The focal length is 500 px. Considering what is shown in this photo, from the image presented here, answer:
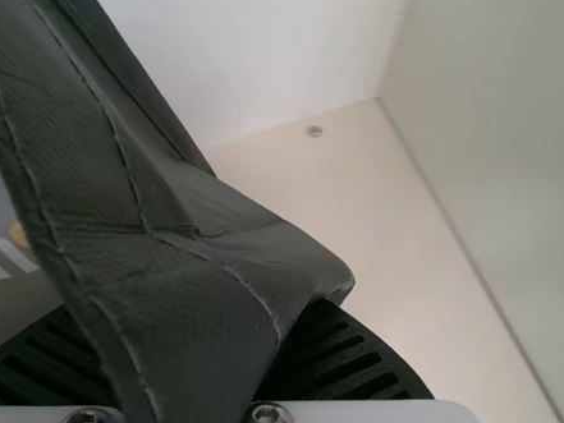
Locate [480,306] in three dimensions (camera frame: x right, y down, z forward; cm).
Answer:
(18.3, 8.8, 47.6)

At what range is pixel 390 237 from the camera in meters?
0.507

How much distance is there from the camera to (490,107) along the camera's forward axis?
408 millimetres

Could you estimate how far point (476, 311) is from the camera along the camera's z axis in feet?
1.555

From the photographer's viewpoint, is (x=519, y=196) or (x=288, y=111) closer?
(x=519, y=196)

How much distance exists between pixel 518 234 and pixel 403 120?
18.3 cm

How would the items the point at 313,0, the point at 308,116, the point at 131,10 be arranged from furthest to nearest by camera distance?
the point at 308,116 → the point at 313,0 → the point at 131,10

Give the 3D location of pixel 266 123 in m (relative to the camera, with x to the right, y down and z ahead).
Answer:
(-0.018, -0.095, 0.553)

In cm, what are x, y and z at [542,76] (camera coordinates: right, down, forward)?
(17.1, -8.9, 34.9)

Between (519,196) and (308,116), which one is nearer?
(519,196)

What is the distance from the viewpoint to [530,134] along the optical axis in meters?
0.376

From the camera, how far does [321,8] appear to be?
1.459ft

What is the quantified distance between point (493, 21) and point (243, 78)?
21.5cm

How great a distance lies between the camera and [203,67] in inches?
17.77

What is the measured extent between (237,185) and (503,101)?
25.9cm

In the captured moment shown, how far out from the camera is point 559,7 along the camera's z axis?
1.051 ft

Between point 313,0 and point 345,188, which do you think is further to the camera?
point 345,188

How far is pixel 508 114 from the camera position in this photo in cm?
39.1

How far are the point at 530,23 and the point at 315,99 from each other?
24.1 centimetres

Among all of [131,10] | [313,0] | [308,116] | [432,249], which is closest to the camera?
[131,10]

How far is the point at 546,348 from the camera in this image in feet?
1.399

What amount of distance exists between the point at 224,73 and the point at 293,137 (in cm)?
12.3

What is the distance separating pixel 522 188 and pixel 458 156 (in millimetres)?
80
